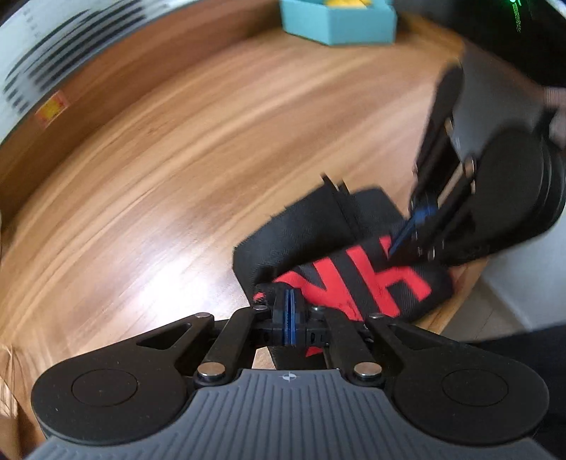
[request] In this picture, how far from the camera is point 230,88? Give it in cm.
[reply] 38.0 centimeters
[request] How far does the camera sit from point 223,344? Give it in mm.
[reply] 75 millimeters
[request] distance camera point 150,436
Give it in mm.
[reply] 36 millimeters
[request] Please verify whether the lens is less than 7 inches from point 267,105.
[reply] no
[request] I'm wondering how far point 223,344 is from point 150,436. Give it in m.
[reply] 0.040 meters
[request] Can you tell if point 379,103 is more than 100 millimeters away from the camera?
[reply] yes
